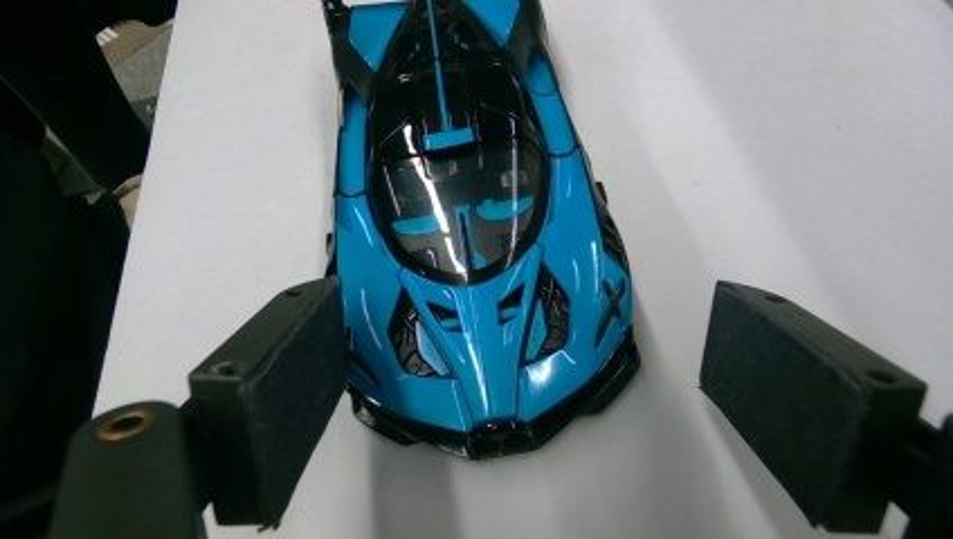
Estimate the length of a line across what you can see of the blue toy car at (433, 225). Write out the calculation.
Physical span ≈ 5.8 cm
Endpoints: (334, 235), (605, 210)
Span in the image = √((605 - 334)² + (235 - 210)²) = 272 px
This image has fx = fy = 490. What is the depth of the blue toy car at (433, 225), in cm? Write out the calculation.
Distance = focal length × physical span / span in the image = 490 × 5.8 / 272 = 10.4 cm
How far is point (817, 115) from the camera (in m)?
0.146
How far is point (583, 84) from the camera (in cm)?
16.6
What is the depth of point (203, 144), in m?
0.176
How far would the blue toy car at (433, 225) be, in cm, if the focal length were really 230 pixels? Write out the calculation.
Distance = focal length × physical span / span in the image = 230 × 5.8 / 272 = 4.9 cm
